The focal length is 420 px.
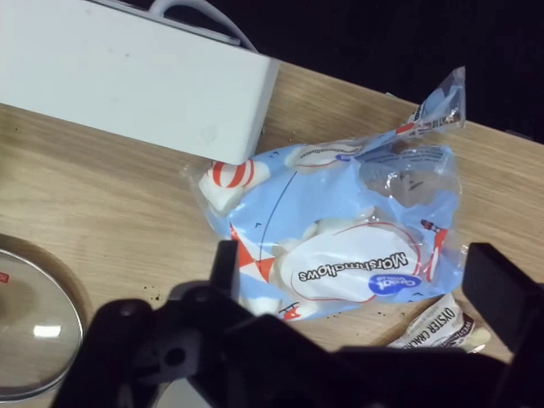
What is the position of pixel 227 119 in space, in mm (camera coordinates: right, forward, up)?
(-30, 278, 57)

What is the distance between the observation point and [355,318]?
1.353ft

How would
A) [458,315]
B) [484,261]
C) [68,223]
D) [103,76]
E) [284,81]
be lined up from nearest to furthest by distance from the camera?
[484,261], [103,76], [284,81], [68,223], [458,315]

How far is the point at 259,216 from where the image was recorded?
292 millimetres

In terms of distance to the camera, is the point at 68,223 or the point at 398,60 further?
the point at 398,60

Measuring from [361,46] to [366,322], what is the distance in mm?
831

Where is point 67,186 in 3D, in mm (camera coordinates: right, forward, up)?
(-168, 345, 14)

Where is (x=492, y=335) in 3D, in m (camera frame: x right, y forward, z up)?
(0.229, 0.428, -0.136)

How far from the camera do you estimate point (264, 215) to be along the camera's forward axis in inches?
11.47

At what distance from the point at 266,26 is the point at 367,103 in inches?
30.53

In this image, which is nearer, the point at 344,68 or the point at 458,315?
the point at 458,315

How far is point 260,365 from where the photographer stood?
0.282ft

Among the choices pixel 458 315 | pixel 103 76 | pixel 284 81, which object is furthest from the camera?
pixel 458 315

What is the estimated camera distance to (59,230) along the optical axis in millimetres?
359

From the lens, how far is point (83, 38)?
0.835 ft

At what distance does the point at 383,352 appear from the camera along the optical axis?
9.7 cm

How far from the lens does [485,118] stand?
1.13 metres

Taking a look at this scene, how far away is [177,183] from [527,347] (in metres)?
0.30

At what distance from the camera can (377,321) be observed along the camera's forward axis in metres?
0.41

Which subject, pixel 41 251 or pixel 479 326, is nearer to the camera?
pixel 41 251

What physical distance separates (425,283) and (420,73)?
3.005ft

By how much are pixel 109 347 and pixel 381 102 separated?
0.964ft

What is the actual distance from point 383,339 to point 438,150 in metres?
0.21
